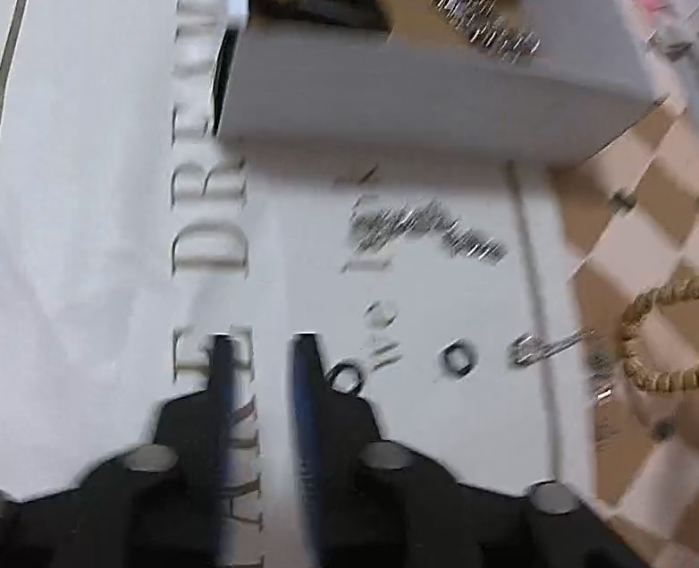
The z-distance from the camera to the box at 428,114 is 197 mm.
The 3D distance between the box at 428,114 and the spot at 407,326 comes to 80 mm.
From the spot at 623,122 to the spot at 629,278 it is 82 mm.
The estimated depth of the spot at 623,122 from the camera is 214 mm.
